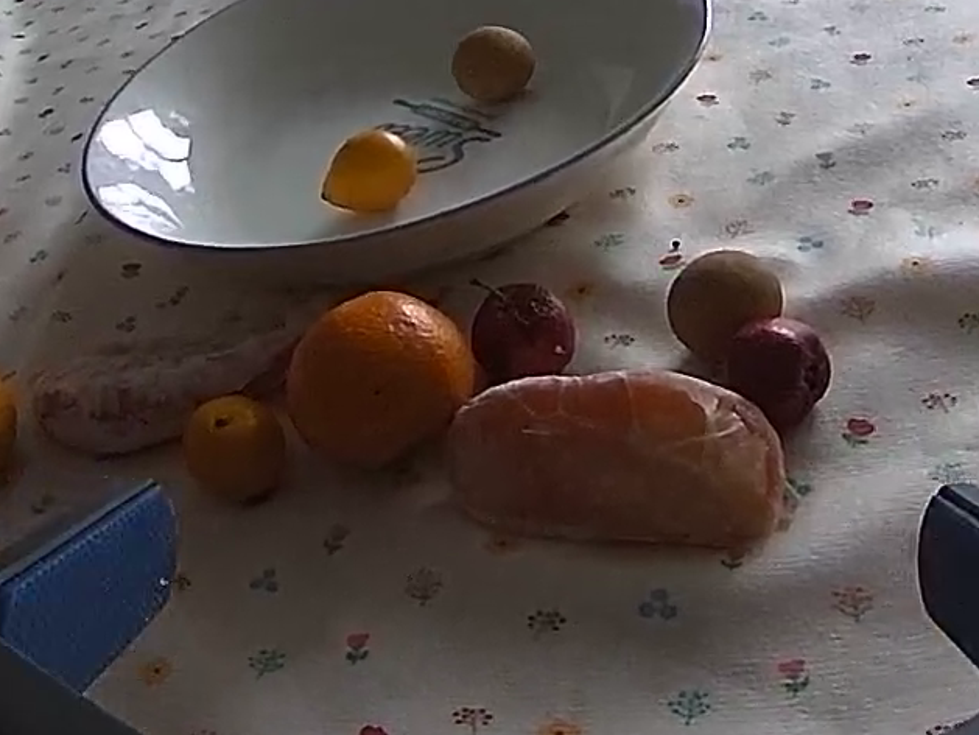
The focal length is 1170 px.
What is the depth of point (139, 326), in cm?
33.5
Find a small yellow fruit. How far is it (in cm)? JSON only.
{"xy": [374, 170], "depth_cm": 34.1}
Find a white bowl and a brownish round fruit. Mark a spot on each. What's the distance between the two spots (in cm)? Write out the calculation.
White bowl: at (210, 156), depth ≈ 38.8 cm
Brownish round fruit: at (721, 288), depth ≈ 26.7 cm
Difference in the image plane ≈ 15.9 cm
Depth difference = 38.8 - 26.7 = 12.1 cm
Straight-line distance = √(difference in the image plane² + depth difference²) = √(15.9² + 12.1²) = 20.0 cm
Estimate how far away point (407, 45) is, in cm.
42.9
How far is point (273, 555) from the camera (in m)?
0.248
